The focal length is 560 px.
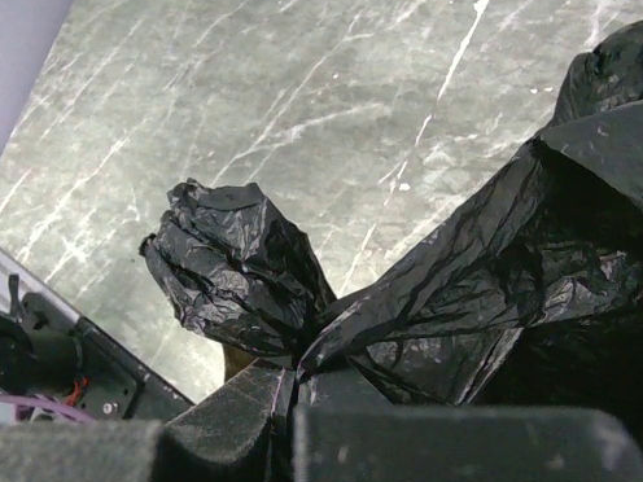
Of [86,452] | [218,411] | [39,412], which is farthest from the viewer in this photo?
[39,412]

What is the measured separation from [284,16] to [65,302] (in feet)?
1.240

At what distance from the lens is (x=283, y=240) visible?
4.81 inches

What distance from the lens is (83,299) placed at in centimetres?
59.9

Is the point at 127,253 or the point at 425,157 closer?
the point at 425,157

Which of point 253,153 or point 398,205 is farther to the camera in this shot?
point 253,153

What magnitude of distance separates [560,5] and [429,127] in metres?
0.133

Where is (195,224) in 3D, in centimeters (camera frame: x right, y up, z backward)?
(-2.7, 0.3, -12.2)

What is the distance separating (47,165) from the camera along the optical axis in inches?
26.31

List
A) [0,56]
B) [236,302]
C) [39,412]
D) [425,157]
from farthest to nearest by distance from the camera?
1. [0,56]
2. [39,412]
3. [425,157]
4. [236,302]

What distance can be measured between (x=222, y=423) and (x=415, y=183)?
39.6 cm

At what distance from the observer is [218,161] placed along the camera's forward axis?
0.553 meters

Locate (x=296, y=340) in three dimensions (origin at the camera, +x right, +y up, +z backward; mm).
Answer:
(-5, -21, -120)

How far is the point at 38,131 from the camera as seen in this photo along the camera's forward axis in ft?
2.261

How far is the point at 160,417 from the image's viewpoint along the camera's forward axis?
1.702 ft

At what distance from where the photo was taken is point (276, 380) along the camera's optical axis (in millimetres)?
97

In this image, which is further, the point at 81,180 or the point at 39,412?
the point at 81,180

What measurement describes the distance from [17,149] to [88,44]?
157 millimetres

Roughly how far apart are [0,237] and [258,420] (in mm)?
715

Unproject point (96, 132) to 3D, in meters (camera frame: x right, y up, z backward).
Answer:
(-0.253, 0.121, -0.640)

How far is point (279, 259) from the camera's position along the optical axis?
0.399ft

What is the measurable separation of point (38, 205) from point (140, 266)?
0.187 meters

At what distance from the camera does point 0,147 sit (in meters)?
0.735
